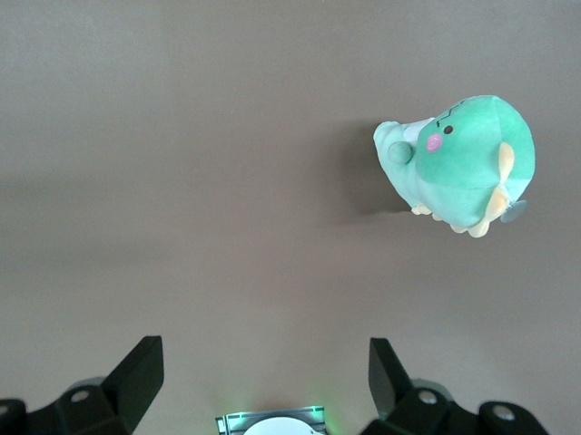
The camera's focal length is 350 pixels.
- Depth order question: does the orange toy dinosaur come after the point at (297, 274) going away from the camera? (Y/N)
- No orange toy dinosaur visible.
